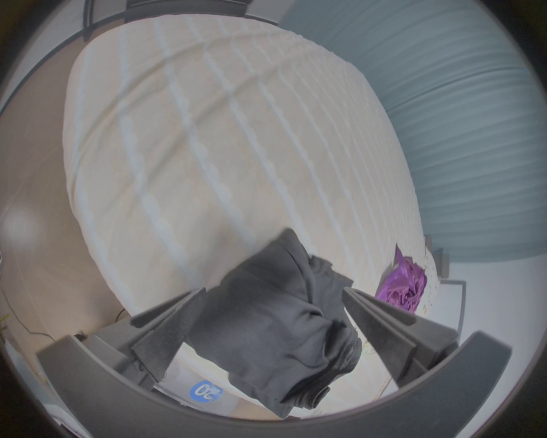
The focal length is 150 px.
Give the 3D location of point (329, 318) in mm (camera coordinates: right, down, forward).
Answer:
(98, 171, 215)

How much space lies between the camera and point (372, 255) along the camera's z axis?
33.3cm

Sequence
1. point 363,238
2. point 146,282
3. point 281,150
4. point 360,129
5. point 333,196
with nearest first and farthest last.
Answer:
1. point 146,282
2. point 281,150
3. point 333,196
4. point 363,238
5. point 360,129

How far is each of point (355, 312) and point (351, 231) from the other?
9.68 inches

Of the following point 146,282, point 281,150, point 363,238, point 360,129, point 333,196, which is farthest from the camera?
point 360,129

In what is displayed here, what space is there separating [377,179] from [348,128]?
0.179 meters

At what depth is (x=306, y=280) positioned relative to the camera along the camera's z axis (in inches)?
7.16

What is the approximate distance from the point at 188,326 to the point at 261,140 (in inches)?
8.61

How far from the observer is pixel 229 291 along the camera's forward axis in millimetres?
139

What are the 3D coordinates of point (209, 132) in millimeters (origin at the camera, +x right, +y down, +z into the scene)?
(-78, -108, 160)

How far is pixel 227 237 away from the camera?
0.529 feet

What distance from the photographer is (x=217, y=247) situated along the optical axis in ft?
0.508

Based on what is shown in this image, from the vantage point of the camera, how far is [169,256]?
5.07 inches

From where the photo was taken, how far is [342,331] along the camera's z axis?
21.1 centimetres

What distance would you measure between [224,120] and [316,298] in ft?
0.931

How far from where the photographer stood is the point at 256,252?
0.581 ft

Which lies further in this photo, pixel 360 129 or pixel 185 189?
pixel 360 129

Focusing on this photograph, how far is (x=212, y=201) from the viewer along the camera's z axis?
6.18 inches

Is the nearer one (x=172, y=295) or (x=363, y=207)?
(x=172, y=295)

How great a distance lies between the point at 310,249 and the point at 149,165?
23.7 cm

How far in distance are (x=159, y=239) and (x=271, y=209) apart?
0.135m

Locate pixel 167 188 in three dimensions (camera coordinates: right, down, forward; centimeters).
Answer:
(-11.0, -3.1, 13.3)

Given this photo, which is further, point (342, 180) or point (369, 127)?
point (369, 127)
